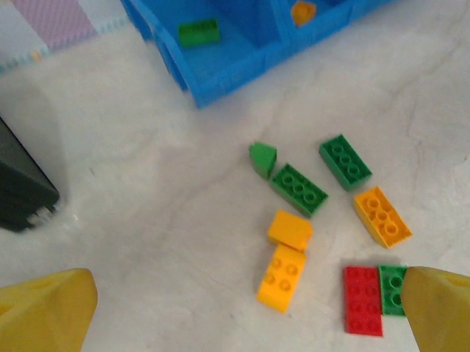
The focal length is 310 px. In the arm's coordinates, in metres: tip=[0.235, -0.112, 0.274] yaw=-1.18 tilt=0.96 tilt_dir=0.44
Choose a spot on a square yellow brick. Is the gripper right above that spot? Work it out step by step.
Square yellow brick: at (292, 230)
Spot straight below the gripper: (265, 320)
Gap right in the picture ~ 0.032 m
Gap up in the picture ~ 0.084 m
Picture right, in the arm's axes = (cos(yaw), sin(yaw)) = (cos(-1.18), sin(-1.18)) = (0.381, -0.925)
Picture up, in the arm's axes = (-sin(yaw), cos(yaw)) = (0.925, 0.381)
Move = gap right * picture right + gap up * picture up = 0.032 * (0.381, -0.925) + 0.084 * (0.925, 0.381) = (0.090, 0.002) m
New position = tip + move = (0.235, -0.112) + (0.090, 0.002) = (0.325, -0.110) m
Length of the move = sqrt(0.090**2 + 0.002**2) = 0.090 m
Lined up (within 0.02 m)? 0.090 >= 0.02, so no
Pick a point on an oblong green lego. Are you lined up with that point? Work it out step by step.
Oblong green lego: at (393, 275)
Spot straight below the gripper: (265, 320)
Gap right in the picture ~ 0.130 m
Gap up in the picture ~ 0.037 m
Picture right, in the arm's axes = (cos(yaw), sin(yaw)) = (cos(-1.18), sin(-1.18)) = (0.381, -0.925)
Picture up, in the arm's axes = (-sin(yaw), cos(yaw)) = (0.925, 0.381)
Move = gap right * picture right + gap up * picture up = 0.130 * (0.381, -0.925) + 0.037 * (0.925, 0.381) = (0.084, -0.106) m
New position = tip + move = (0.235, -0.112) + (0.084, -0.106) = (0.319, -0.218) m
Length of the move = sqrt(0.084**2 + (-0.106)**2) = 0.135 m
Lined up (within 0.02 m)? 0.135 >= 0.02, so no
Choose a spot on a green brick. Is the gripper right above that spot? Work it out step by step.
Green brick: at (351, 172)
Spot straight below the gripper: (265, 320)
Gap right in the picture ~ 0.109 m
Gap up in the picture ~ 0.156 m
Picture right, in the arm's axes = (cos(yaw), sin(yaw)) = (cos(-1.18), sin(-1.18)) = (0.381, -0.925)
Picture up, in the arm's axes = (-sin(yaw), cos(yaw)) = (0.925, 0.381)
Move = gap right * picture right + gap up * picture up = 0.109 * (0.381, -0.925) + 0.156 * (0.925, 0.381) = (0.186, -0.041) m
New position = tip + move = (0.235, -0.112) + (0.186, -0.041) = (0.421, -0.153) m
Length of the move = sqrt(0.186**2 + (-0.041)**2) = 0.190 m
Lined up (within 0.02 m)? 0.190 >= 0.02, so no
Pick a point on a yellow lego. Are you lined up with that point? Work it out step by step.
Yellow lego: at (377, 214)
Spot straight below the gripper: (265, 320)
Gap right in the picture ~ 0.126 m
Gap up in the picture ~ 0.102 m
Picture right, in the arm's axes = (cos(yaw), sin(yaw)) = (cos(-1.18), sin(-1.18)) = (0.381, -0.925)
Picture up, in the arm's axes = (-sin(yaw), cos(yaw)) = (0.925, 0.381)
Move = gap right * picture right + gap up * picture up = 0.126 * (0.381, -0.925) + 0.102 * (0.925, 0.381) = (0.142, -0.078) m
New position = tip + move = (0.235, -0.112) + (0.142, -0.078) = (0.377, -0.190) m
Length of the move = sqrt(0.142**2 + (-0.078)**2) = 0.162 m
Lined up (within 0.02 m)? 0.162 >= 0.02, so no
